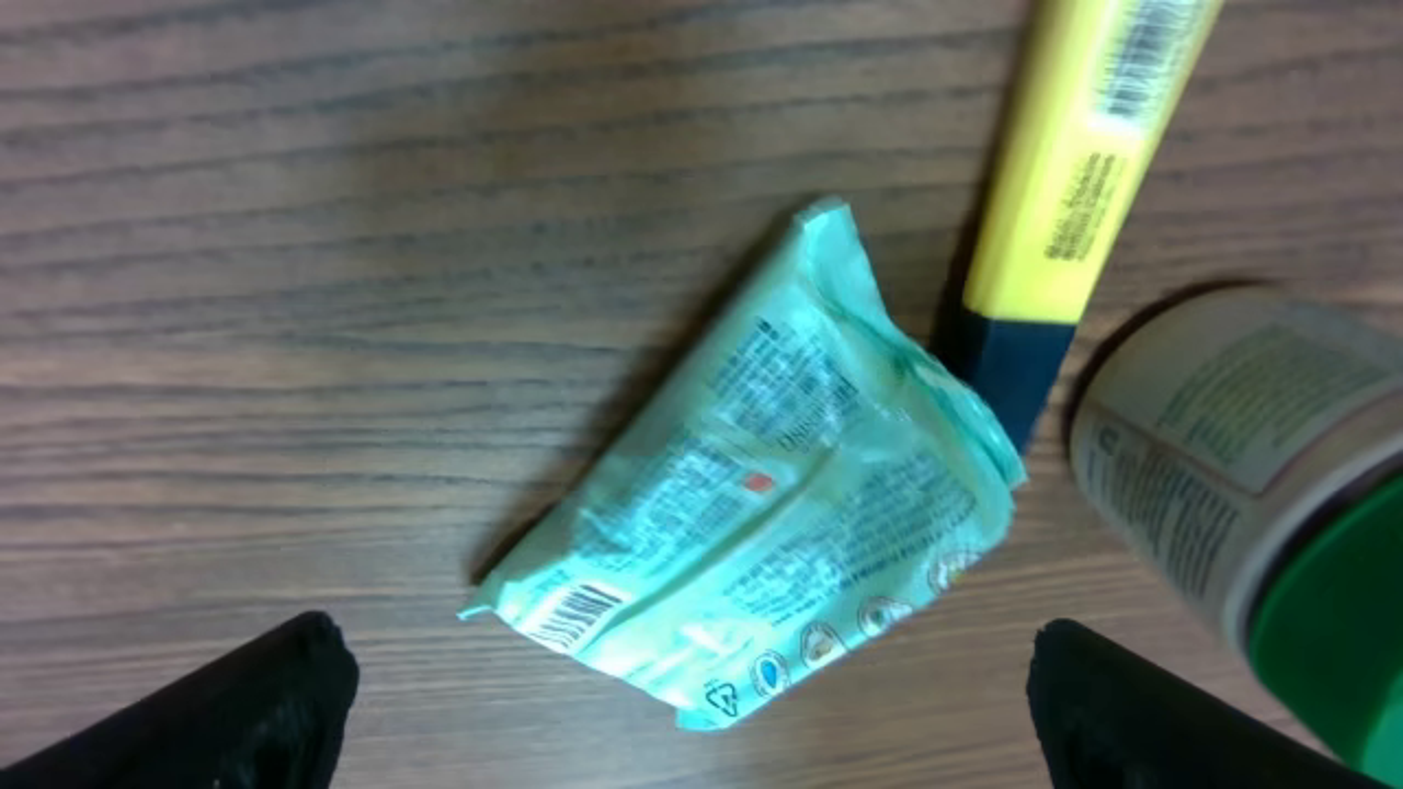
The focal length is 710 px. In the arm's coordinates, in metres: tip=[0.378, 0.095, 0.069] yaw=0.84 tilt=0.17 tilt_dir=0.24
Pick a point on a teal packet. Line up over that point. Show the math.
Teal packet: pixel (792, 502)
Spot straight below the gripper: (653, 408)
Error right in the picture ≈ 0.027 m
Error up in the picture ≈ -0.015 m
Picture right, in the arm's axes = (cos(yaw), sin(yaw)) = (cos(0.84), sin(0.84)) = (0.667, 0.745)
Picture up, in the arm's axes = (-sin(yaw), cos(yaw)) = (-0.745, 0.667)
Move = error right · picture right + error up · picture up = 0.027 · (0.667, 0.745) + (-0.015) · (-0.745, 0.667) = (0.029, 0.010) m
Target = tip + move = (0.378, 0.095) + (0.029, 0.010) = (0.407, 0.105) m
Length of the move = √(0.029² + 0.010²) = 0.031 m
Already lined up (within 0.02 m)? 0.031 ≥ 0.02, so no
